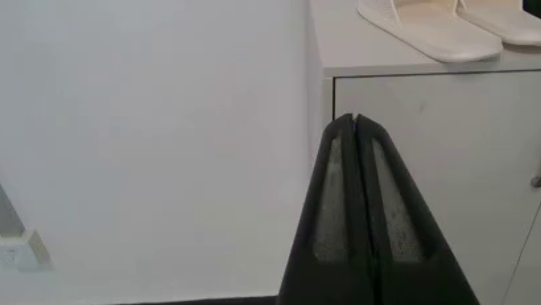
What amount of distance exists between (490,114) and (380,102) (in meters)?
0.107

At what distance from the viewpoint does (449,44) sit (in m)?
0.340

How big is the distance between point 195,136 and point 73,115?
179 mm

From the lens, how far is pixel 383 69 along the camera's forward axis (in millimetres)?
342

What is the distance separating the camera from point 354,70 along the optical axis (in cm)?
34.1

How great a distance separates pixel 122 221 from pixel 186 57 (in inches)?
13.23

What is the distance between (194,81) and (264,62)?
10.6cm

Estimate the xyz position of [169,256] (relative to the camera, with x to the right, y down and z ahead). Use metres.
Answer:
(-0.188, 0.198, 0.841)

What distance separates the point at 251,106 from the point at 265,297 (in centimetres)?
44.5

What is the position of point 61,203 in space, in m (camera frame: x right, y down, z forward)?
(-0.349, 0.087, 0.765)

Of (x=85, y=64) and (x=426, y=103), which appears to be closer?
(x=426, y=103)

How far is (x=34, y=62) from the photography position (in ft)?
2.051

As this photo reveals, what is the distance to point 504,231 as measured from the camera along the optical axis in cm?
46.3

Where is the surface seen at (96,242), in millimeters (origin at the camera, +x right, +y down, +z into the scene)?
(-311, 163, 816)

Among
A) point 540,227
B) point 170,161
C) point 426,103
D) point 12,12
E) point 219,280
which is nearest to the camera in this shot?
point 426,103

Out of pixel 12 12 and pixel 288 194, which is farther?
pixel 288 194

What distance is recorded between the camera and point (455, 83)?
1.153 feet

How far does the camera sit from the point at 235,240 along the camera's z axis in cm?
82.0

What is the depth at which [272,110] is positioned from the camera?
663mm

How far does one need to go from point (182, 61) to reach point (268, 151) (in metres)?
0.193

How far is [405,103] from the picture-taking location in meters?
0.360

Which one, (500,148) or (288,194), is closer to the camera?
(500,148)

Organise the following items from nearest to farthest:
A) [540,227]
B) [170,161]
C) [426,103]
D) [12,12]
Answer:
[426,103] → [540,227] → [12,12] → [170,161]
